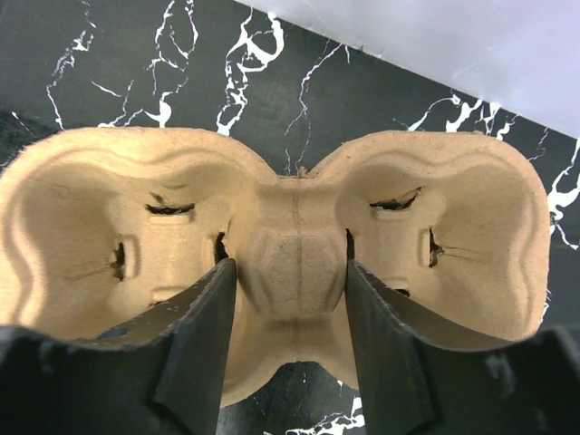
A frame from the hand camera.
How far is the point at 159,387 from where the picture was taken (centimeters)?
Roughly 6 cm
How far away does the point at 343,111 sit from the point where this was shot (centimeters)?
Roughly 21 cm
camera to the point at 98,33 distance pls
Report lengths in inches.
Roughly 7 in
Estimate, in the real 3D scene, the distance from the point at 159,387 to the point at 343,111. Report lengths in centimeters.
Roughly 18 cm
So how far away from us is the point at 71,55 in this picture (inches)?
Roughly 7 in
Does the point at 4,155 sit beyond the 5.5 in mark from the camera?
Yes
